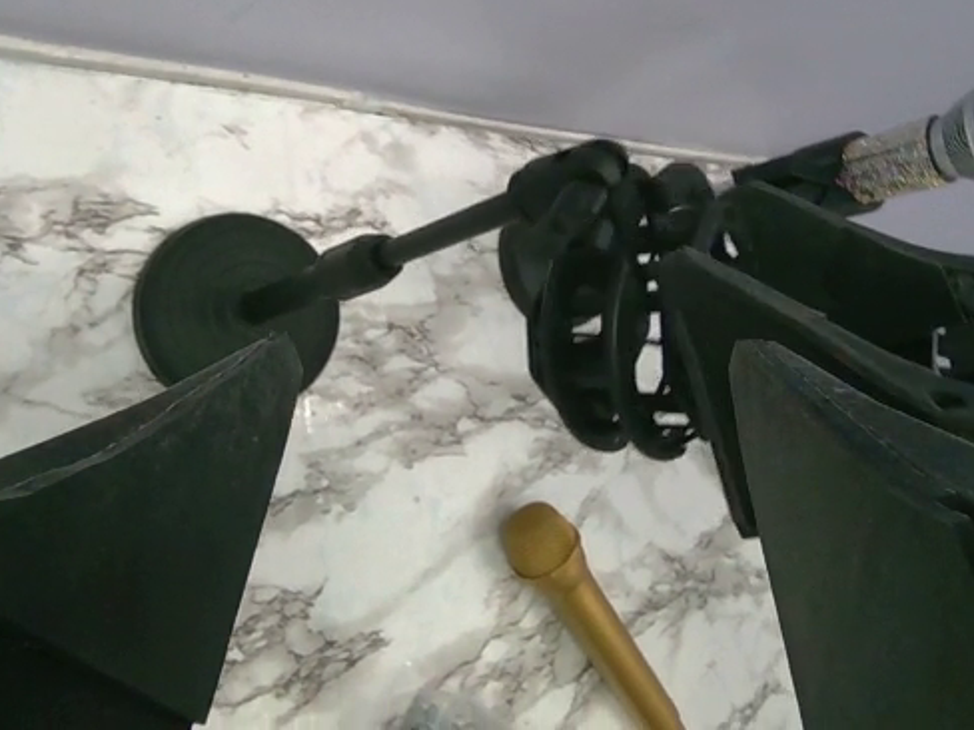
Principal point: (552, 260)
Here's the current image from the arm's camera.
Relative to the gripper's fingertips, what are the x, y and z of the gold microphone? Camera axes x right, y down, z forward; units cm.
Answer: (-0.2, 16.0, 35.2)
